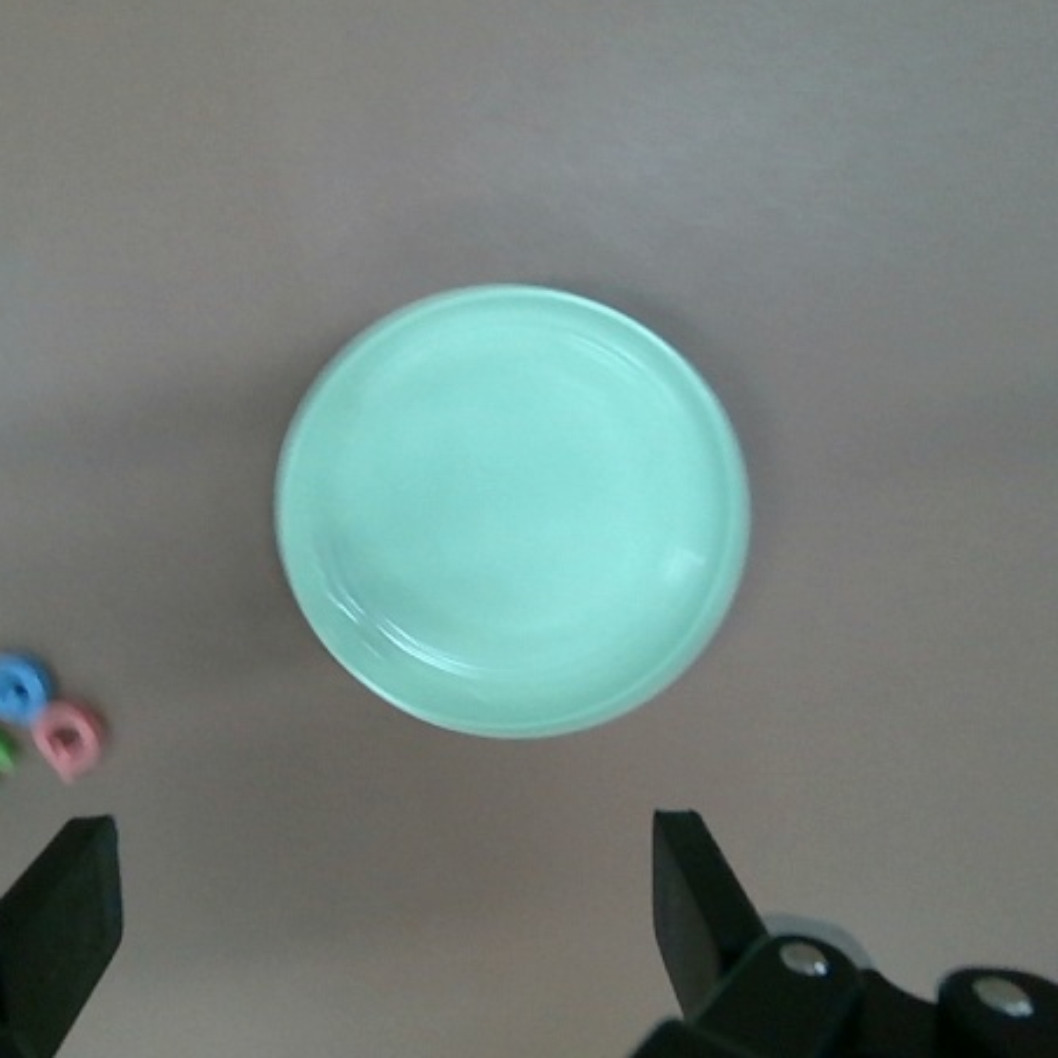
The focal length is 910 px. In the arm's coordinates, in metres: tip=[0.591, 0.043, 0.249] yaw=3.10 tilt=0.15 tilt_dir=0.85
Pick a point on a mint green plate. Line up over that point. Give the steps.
Mint green plate: pixel (511, 506)
Spot straight below the gripper: (467, 503)
Gap right in the image ≈ 0.019 m
Gap up in the image ≈ -0.001 m
Image right, in the arm's axes = (cos(yaw), sin(yaw)) = (cos(3.10), sin(3.10)) = (-0.999, 0.042)
Image up, in the arm's axes = (-sin(yaw), cos(yaw)) = (-0.042, -0.999)
Move = gap right × image right + gap up × image up = 0.019 × (-0.999, 0.042) + (-0.001) × (-0.042, -0.999) = (-0.019, 0.002) m
New position = tip + move = (0.591, 0.043) + (-0.019, 0.002) = (0.572, 0.045) m
Distance to move = √((-0.019)² + 0.002²) = 0.019 m
Lined up before the move (within 0.02 m)? 0.019 < 0.02, so yes
